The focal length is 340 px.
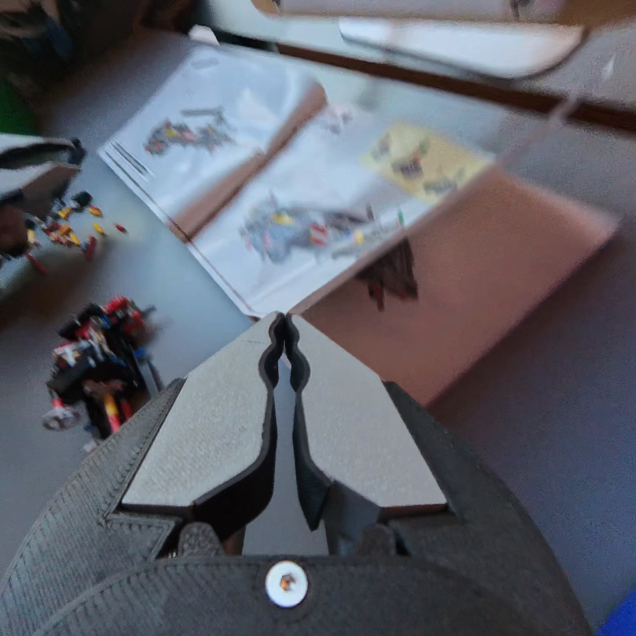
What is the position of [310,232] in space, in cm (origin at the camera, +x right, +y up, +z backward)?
(-0.8, 6.7, -28.5)

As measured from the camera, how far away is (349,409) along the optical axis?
0.086m

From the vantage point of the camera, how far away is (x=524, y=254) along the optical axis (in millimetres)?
227

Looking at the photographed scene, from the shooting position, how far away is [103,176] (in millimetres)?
439

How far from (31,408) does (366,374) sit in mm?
376

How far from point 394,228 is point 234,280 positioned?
133 mm

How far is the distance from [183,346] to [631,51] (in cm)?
38.0

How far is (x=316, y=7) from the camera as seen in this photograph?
28.5 centimetres

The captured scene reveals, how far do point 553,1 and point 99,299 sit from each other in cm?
40.7

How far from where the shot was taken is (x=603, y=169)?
0.781 ft

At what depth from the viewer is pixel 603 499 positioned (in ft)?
0.550

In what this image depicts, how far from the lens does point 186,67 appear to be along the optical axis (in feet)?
1.533

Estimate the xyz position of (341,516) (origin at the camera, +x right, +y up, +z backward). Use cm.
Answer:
(0.5, -4.1, -6.7)

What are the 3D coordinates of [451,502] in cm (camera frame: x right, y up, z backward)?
(2.5, -3.6, -6.5)

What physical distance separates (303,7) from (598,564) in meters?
0.401

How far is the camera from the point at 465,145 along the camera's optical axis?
0.277m

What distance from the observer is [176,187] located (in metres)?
0.339

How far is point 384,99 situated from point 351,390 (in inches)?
12.49
